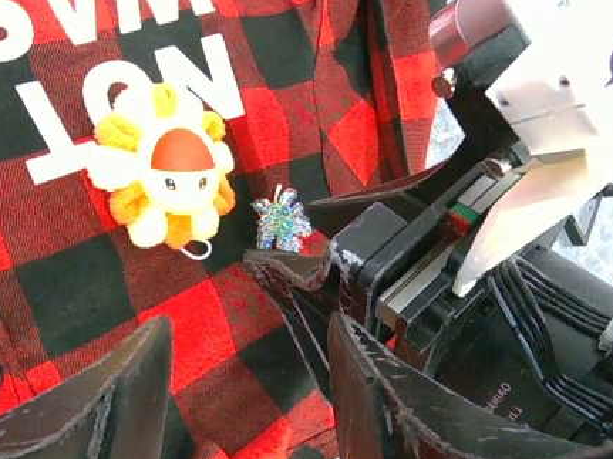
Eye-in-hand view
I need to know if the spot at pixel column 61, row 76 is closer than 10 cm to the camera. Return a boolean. false
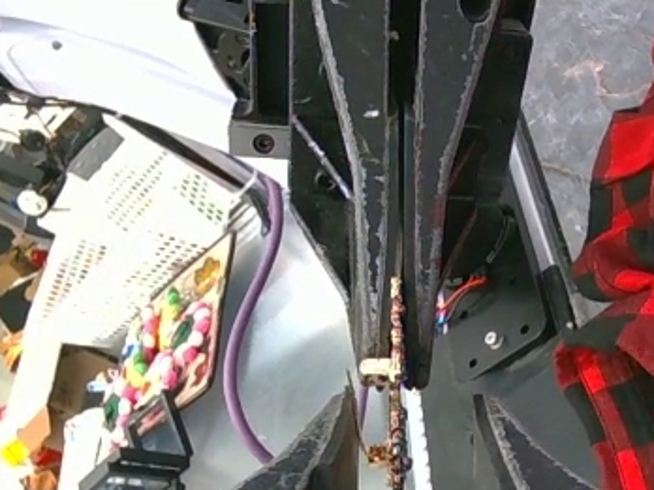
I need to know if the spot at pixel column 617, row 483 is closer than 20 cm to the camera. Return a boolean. false
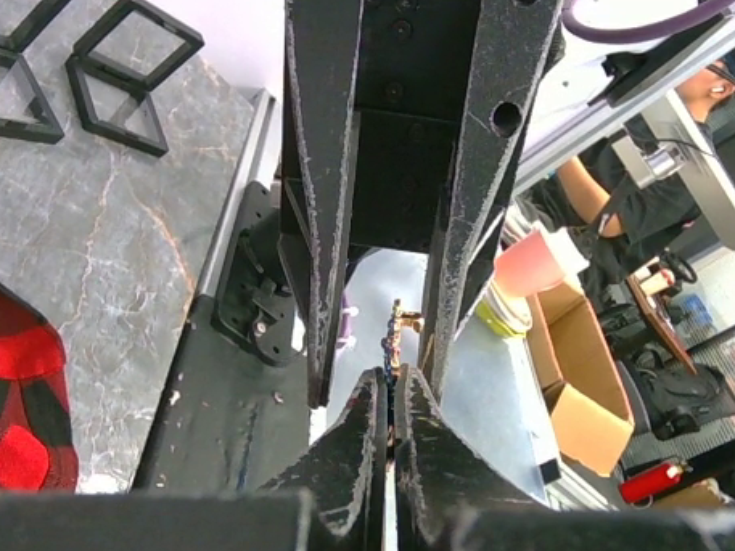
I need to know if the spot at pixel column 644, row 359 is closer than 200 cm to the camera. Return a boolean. false
